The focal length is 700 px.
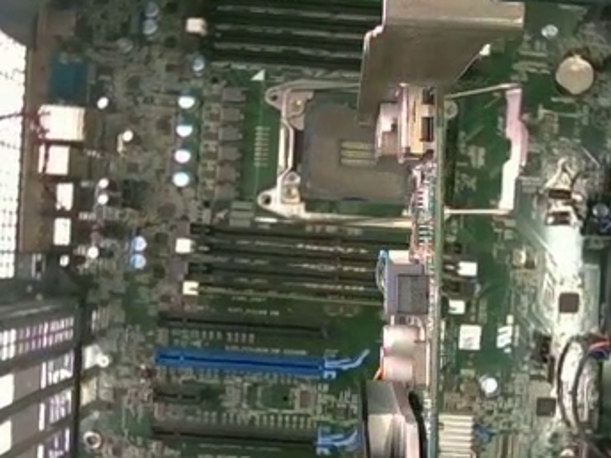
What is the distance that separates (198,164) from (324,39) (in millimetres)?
95

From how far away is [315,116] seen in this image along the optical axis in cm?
38.1

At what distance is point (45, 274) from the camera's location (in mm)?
373

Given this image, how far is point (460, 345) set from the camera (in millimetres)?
373

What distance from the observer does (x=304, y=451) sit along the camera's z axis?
37.6 cm

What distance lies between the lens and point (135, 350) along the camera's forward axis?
1.265ft

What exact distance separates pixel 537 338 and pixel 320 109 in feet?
0.560

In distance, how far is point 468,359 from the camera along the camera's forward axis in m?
0.372

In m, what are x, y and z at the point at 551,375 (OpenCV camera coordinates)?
(0.135, 0.080, 0.369)

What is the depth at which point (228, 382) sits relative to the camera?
381mm

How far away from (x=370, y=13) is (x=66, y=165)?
0.176 metres

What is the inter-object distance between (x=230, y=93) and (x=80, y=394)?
183 millimetres

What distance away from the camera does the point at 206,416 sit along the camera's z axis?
38.1 cm

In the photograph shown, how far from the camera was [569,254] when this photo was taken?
370 millimetres

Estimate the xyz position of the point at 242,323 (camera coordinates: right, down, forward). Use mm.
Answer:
(-33, 51, 375)

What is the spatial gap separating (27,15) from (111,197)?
0.097m

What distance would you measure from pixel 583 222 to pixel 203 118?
0.213 m

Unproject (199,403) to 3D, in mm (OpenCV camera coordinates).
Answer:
(-57, 95, 378)
